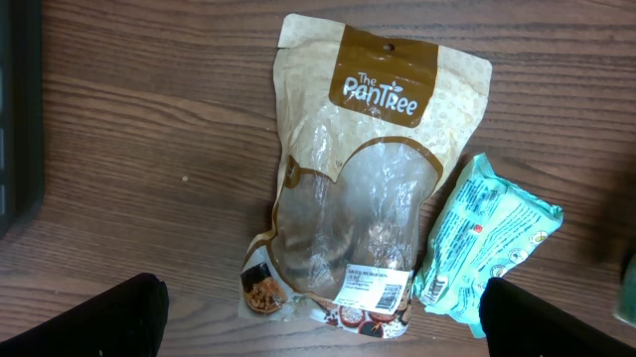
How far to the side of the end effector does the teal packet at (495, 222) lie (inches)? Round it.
5 right

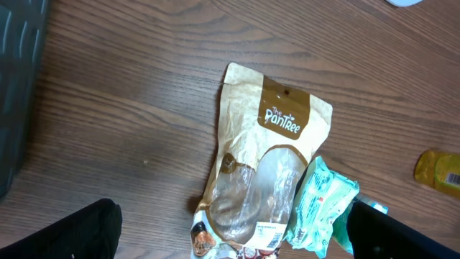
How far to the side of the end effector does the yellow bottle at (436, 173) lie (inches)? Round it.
12 right

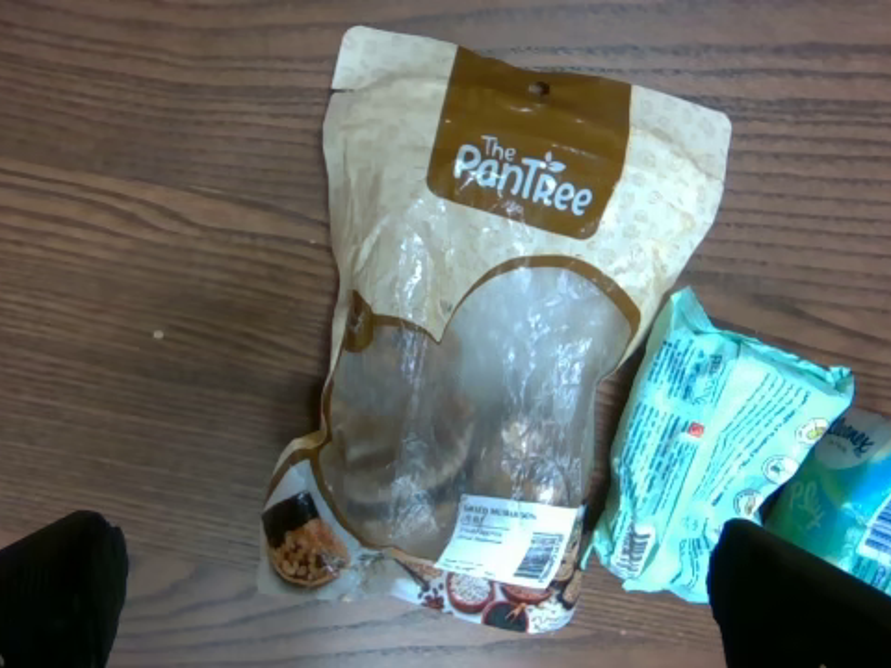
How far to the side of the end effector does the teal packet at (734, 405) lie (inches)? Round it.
5 right

